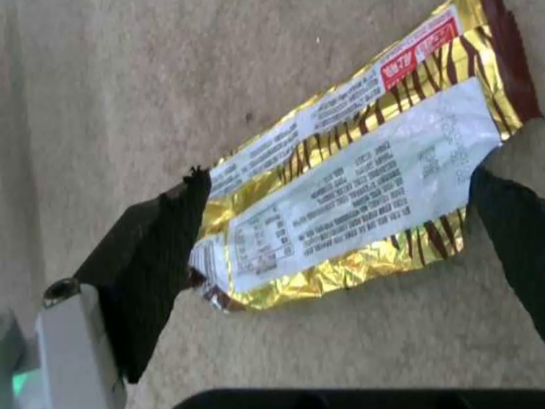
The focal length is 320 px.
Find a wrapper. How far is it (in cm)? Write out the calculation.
Pixel: (363, 201)
Endpoints: (214, 303), (528, 73)
Apparent size = √((528 − 214)² + (303 − 73)²) = 389 px
Physical size ≈ 17.8 cm
Distance = focal length × physical size ÷ apparent size = 320 × 17.8 ÷ 389 = 14.6 cm
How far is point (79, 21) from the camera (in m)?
0.29
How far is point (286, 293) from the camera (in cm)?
16.8
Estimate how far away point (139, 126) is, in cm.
25.2
